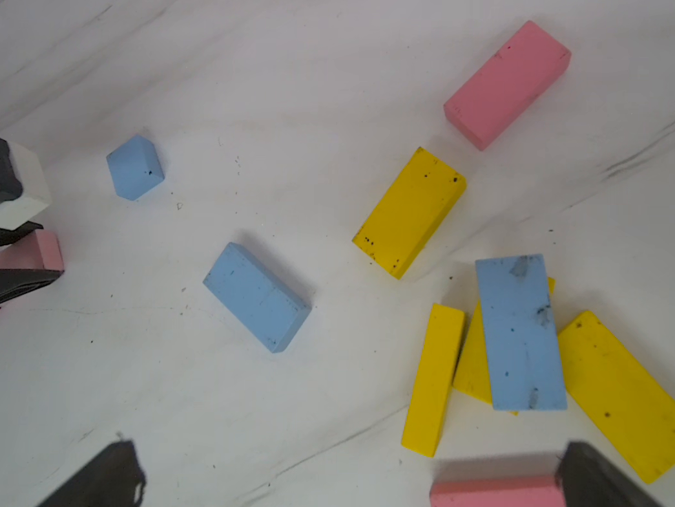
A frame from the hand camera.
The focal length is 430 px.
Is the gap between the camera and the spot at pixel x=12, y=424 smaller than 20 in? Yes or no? yes
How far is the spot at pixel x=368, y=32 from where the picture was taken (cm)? 26.6 cm
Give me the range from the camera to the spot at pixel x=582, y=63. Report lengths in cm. 22.3 cm
